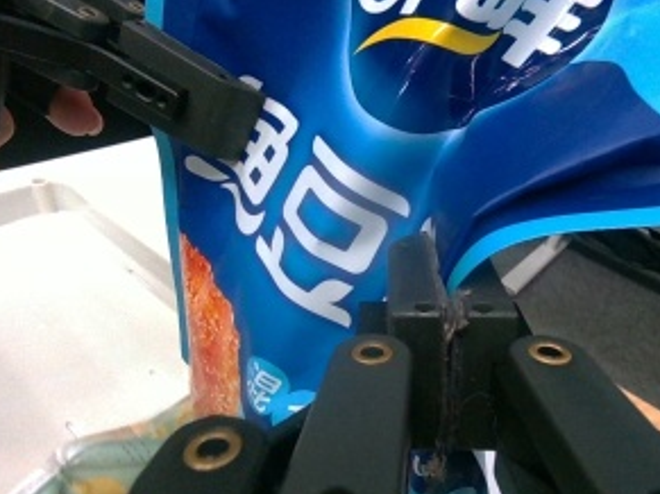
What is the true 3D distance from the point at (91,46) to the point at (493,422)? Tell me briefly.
approx 14 centimetres
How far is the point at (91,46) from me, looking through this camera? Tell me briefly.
14 centimetres.
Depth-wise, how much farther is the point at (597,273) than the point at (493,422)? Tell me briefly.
Estimated 159 centimetres.
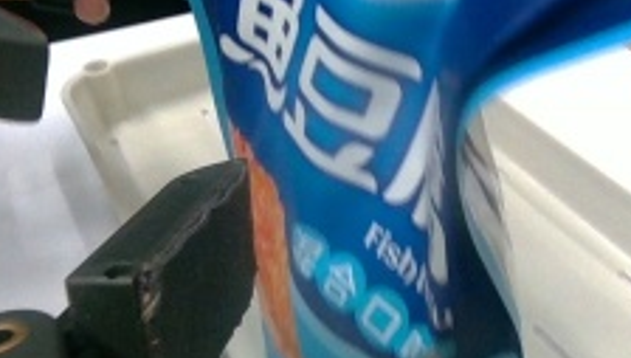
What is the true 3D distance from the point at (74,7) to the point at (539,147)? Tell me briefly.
approx 22 centimetres
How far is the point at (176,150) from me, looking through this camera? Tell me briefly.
37 centimetres.
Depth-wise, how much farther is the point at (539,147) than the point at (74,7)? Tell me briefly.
Estimated 7 centimetres.
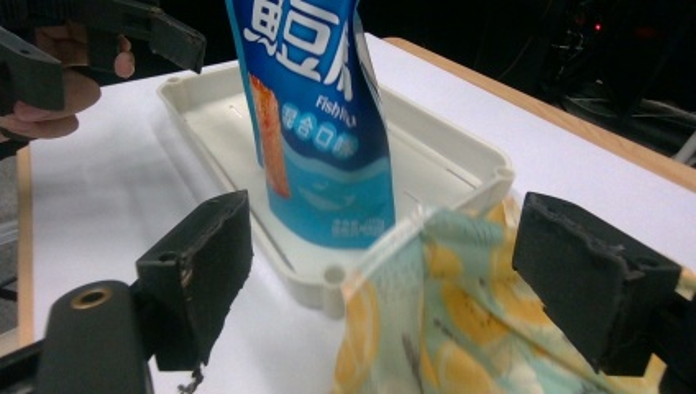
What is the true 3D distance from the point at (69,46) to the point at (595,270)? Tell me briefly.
approx 30 centimetres
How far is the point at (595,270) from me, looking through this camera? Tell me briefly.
7 centimetres.
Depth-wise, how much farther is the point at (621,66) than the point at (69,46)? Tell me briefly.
Estimated 140 centimetres.
